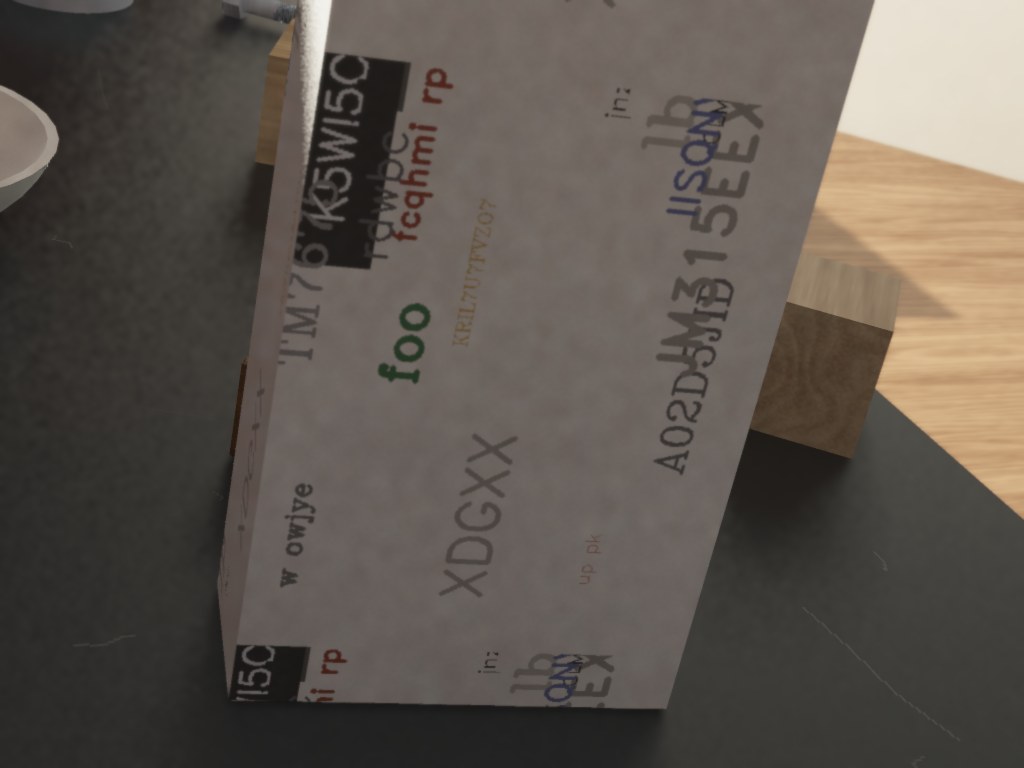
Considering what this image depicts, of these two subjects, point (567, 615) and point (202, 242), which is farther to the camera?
point (202, 242)

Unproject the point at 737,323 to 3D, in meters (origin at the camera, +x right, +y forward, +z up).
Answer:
(0.040, 0.305, 0.011)

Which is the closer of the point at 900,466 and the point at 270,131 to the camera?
the point at 900,466

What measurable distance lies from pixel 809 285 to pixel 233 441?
0.160m

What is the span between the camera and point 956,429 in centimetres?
205.8

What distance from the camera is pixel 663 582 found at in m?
0.331

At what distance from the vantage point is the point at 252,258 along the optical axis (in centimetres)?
49.8

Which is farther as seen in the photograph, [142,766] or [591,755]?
[591,755]

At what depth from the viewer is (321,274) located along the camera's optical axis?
0.933 feet

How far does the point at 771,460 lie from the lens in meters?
0.450

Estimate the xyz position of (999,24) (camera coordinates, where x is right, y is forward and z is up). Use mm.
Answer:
(809, 2873, 597)

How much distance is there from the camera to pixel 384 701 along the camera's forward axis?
1.087ft

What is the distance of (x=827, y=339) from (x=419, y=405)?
6.99 inches

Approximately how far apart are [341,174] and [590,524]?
0.279 feet

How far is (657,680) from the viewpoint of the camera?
0.343 meters

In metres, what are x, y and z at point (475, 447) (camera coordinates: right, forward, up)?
(-0.006, 0.307, -0.011)

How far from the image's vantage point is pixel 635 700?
344 millimetres

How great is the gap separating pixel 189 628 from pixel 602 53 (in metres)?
0.144

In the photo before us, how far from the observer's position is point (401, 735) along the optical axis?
325 millimetres

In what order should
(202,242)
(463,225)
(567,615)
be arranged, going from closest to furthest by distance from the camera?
(463,225), (567,615), (202,242)

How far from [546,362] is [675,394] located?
2.6 cm

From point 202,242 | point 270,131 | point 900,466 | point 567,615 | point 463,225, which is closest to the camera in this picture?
point 463,225

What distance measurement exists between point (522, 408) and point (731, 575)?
4.39 inches
